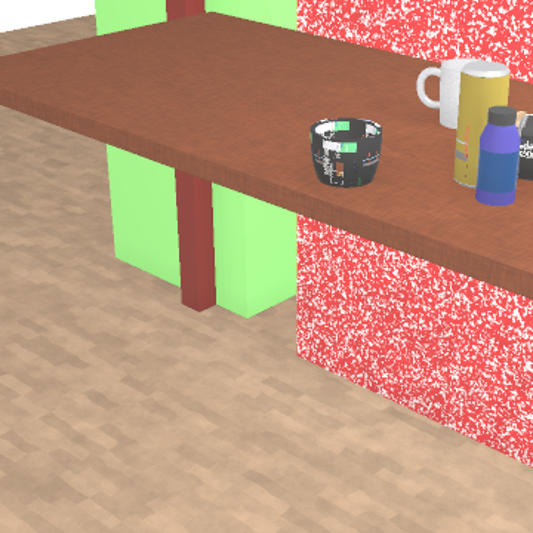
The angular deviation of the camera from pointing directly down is 64 degrees.
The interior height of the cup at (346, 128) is 5.5 cm.
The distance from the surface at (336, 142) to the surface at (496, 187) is 18.0 cm.
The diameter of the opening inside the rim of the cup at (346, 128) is 7.2 cm.
